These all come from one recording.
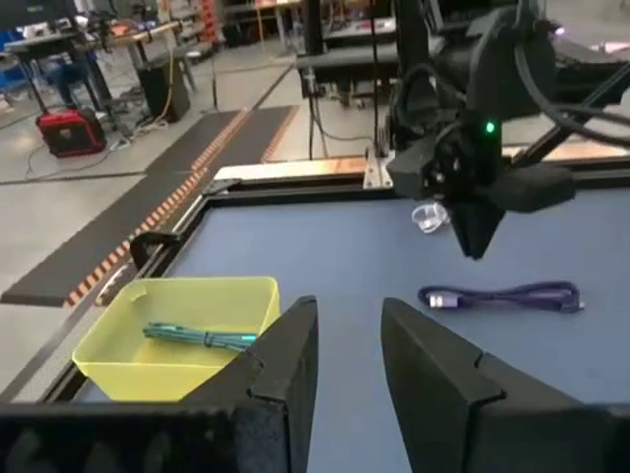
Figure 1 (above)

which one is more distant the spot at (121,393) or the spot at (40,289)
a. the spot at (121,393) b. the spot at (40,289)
b
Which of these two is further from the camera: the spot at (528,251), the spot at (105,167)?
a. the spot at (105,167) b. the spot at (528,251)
a
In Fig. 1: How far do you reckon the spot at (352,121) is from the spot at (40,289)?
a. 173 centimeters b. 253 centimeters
b
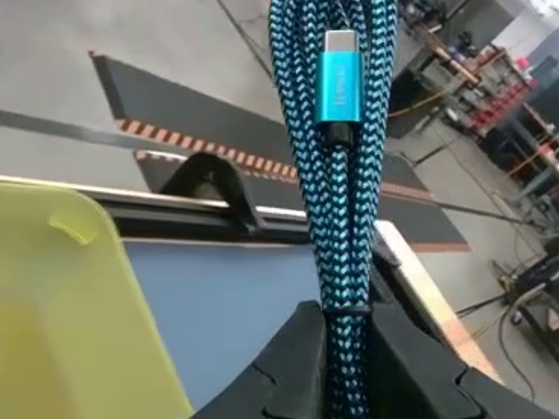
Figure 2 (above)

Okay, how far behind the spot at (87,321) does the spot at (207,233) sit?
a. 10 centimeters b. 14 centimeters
b
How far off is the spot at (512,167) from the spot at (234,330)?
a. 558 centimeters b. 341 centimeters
a
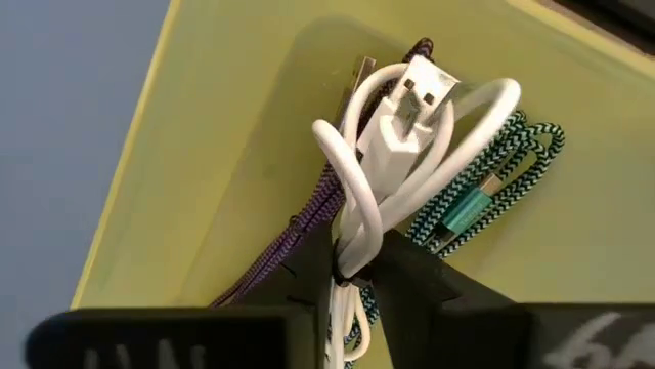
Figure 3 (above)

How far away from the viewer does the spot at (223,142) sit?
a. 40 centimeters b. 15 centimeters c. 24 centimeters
b
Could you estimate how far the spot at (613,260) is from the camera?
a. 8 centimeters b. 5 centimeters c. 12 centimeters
c
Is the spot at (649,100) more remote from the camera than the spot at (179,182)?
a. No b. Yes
a
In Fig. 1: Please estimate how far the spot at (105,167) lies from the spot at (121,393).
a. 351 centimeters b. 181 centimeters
a
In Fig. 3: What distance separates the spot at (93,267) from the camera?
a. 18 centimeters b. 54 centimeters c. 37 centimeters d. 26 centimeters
a
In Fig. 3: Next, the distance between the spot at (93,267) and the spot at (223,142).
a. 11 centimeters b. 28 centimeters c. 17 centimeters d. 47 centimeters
a
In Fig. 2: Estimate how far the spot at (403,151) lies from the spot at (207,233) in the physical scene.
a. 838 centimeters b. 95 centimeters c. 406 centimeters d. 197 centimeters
c
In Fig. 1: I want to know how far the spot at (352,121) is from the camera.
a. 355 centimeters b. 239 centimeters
a
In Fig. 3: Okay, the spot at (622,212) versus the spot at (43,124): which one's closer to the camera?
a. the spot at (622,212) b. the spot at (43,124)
a
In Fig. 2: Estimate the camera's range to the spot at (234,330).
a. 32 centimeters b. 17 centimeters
a
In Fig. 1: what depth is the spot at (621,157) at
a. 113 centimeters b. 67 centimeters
b
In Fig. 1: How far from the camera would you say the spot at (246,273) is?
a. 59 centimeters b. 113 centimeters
a
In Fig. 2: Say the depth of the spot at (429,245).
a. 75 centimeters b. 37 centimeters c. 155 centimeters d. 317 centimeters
d
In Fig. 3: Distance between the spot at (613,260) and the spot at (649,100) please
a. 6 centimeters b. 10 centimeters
a
